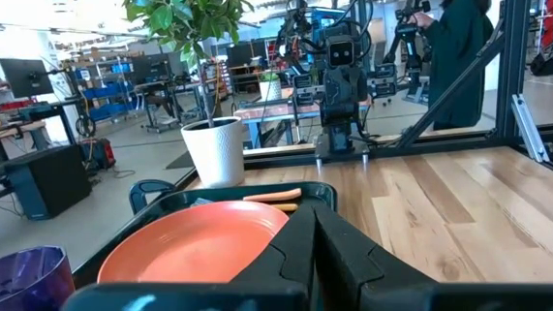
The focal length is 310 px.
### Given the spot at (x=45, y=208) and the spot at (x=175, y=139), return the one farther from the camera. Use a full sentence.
Out of the spot at (x=45, y=208) and the spot at (x=175, y=139), the one further from the camera is the spot at (x=175, y=139).

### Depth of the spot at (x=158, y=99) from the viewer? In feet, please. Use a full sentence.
The distance between the lens and the spot at (x=158, y=99) is 18.3 feet.

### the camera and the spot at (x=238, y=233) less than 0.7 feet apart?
No

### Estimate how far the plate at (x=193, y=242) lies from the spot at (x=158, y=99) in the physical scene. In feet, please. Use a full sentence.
The actual distance between the spot at (x=158, y=99) and the plate at (x=193, y=242) is close to 18.3 feet.

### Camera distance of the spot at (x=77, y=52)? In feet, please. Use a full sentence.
The distance between the lens and the spot at (x=77, y=52) is 16.2 feet.

